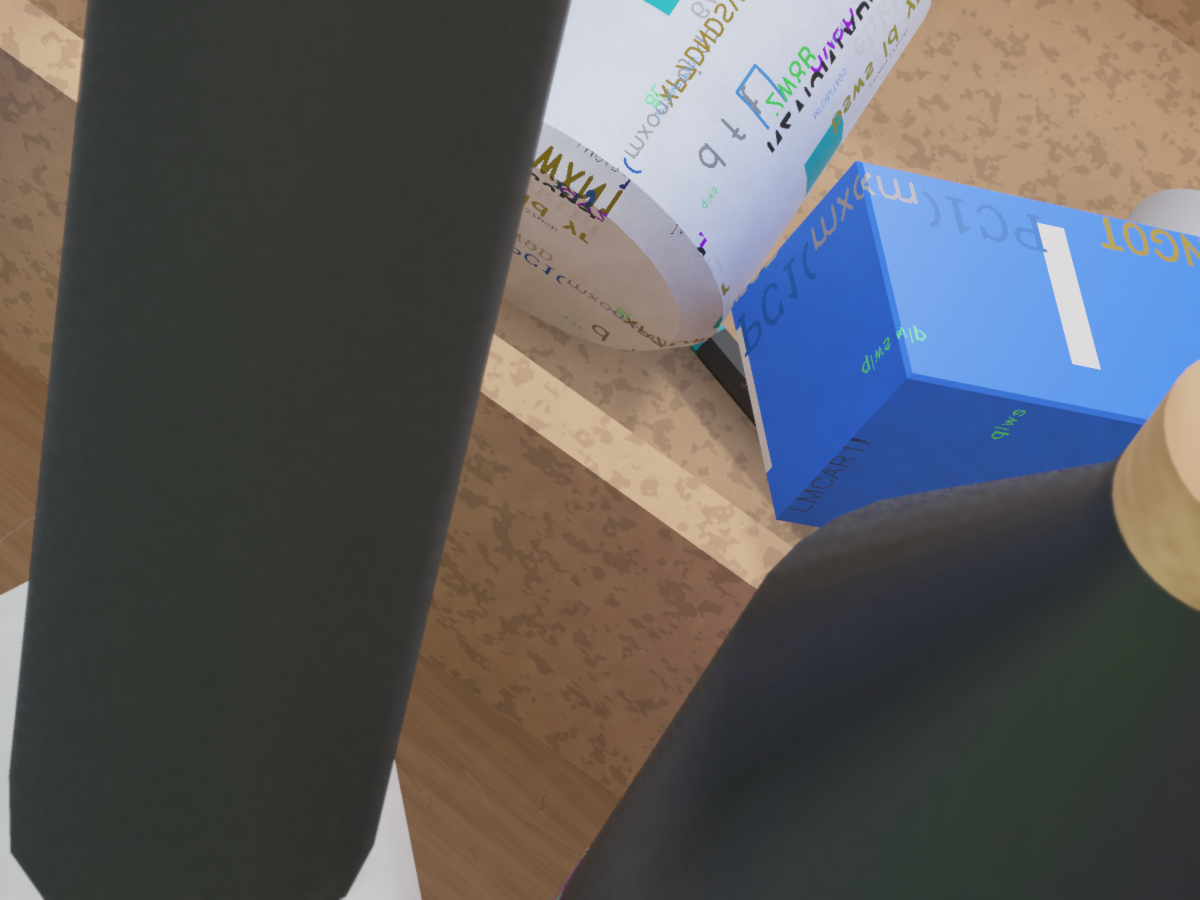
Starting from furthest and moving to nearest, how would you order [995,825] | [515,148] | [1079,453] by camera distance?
[1079,453] → [995,825] → [515,148]

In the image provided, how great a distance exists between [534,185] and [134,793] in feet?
0.993

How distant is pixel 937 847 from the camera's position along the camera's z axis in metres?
0.637

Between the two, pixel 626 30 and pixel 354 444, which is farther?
pixel 626 30

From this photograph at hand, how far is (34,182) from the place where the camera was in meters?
0.906

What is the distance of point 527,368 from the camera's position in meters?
0.885

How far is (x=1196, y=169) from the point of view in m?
1.064

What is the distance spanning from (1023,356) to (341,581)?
0.313 m

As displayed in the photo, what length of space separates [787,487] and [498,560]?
0.177ft

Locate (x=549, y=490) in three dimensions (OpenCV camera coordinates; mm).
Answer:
(-9, 7, 886)

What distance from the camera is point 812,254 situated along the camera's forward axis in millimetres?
911

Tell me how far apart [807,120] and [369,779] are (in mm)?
311

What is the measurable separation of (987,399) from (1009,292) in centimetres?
2.6

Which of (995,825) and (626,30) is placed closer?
(995,825)

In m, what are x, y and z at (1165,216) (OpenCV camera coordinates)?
(0.114, -0.047, 1.009)

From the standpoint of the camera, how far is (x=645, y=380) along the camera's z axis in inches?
38.78

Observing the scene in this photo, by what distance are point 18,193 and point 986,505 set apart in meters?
0.309

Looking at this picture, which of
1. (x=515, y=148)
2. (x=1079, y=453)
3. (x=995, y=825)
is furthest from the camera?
(x=1079, y=453)

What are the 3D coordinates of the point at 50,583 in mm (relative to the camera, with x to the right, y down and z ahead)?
(-69, 17, 625)

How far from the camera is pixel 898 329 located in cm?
88.2

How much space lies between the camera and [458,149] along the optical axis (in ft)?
1.738

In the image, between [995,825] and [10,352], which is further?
[10,352]

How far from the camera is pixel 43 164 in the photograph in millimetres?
901
